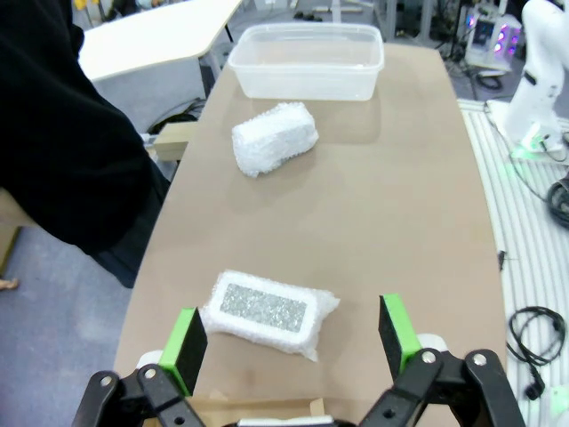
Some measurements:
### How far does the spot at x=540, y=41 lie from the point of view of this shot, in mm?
Around 482 millimeters.

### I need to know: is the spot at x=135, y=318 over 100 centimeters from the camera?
No.

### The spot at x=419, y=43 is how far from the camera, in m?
Its depth is about 2.061 meters.

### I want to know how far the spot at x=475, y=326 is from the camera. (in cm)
Close to 40.5 centimeters.

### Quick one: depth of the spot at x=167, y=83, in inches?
It's about 93.9 inches away.

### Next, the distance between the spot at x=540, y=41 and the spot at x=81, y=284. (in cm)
About 218.2 centimeters, straight-line.

